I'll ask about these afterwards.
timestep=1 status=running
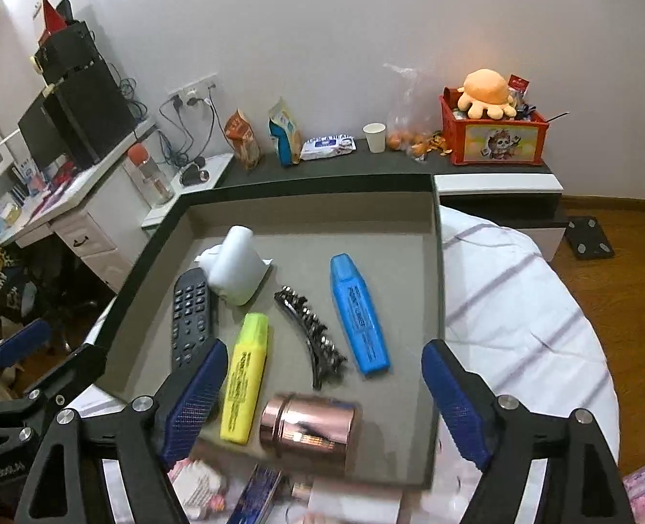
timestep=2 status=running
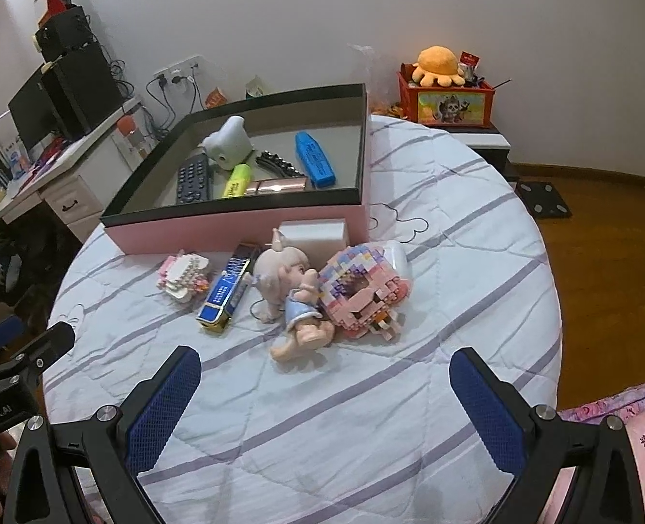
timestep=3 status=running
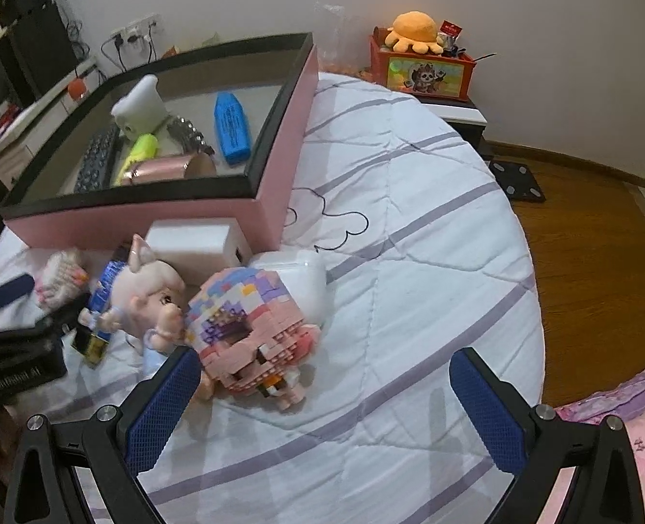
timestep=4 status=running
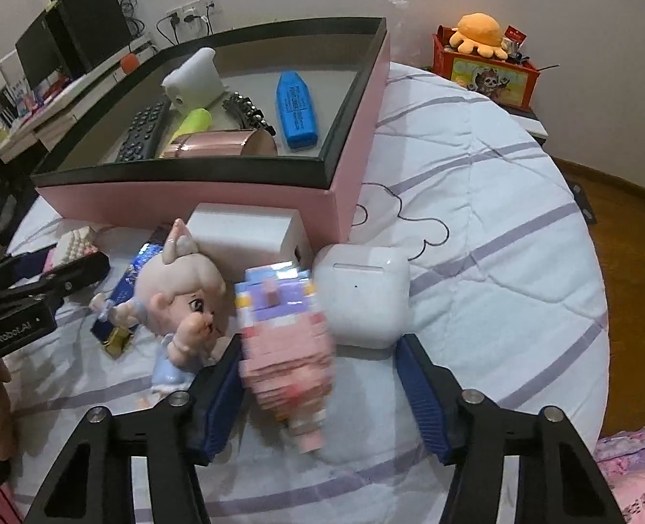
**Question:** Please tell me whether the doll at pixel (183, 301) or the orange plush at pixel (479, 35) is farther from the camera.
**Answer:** orange plush

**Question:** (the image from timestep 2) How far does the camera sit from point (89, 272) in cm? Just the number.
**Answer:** 29.3

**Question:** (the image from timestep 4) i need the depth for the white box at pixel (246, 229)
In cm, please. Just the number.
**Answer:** 11.5

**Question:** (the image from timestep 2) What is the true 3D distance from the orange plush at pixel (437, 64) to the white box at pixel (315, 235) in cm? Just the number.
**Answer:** 95.2

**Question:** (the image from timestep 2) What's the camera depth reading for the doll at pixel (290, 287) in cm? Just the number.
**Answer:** 19.0

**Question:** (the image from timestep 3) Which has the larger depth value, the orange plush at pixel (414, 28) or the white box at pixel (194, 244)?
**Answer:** orange plush

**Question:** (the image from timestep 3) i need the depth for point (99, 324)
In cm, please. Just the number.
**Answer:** 9.7

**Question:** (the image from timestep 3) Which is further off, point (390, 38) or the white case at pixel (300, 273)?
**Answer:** point (390, 38)

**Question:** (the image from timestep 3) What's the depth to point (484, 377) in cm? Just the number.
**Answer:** 8.2

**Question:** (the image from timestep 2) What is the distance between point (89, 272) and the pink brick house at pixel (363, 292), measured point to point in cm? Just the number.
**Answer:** 33.8

